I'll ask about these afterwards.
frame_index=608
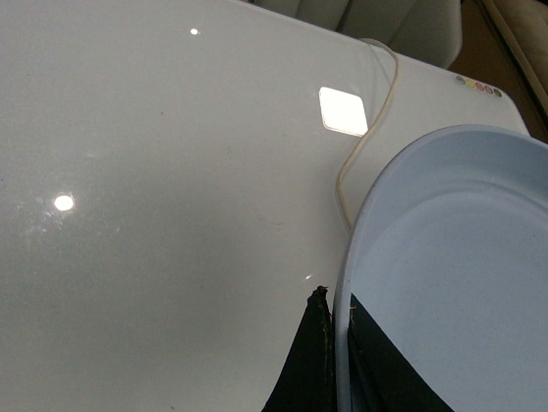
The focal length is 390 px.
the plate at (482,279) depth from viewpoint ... 14 cm
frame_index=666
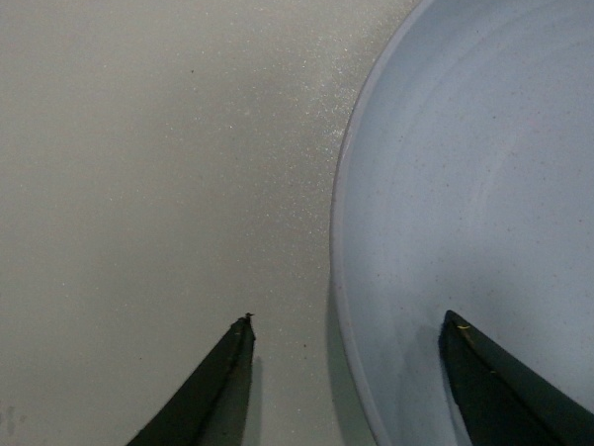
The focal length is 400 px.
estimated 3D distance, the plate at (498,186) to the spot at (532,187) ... 1 cm
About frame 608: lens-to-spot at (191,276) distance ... 38 cm
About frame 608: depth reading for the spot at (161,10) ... 56 cm
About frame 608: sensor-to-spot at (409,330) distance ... 12 cm
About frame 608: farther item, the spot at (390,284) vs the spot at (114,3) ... the spot at (114,3)
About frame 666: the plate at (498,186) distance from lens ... 12 cm
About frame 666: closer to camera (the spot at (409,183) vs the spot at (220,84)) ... the spot at (409,183)
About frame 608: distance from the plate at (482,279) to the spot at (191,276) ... 29 cm
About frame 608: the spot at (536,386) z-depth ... 13 cm
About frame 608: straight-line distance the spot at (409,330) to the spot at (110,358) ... 28 cm
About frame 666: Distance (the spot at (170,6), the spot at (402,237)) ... 13 cm
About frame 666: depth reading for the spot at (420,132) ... 11 cm
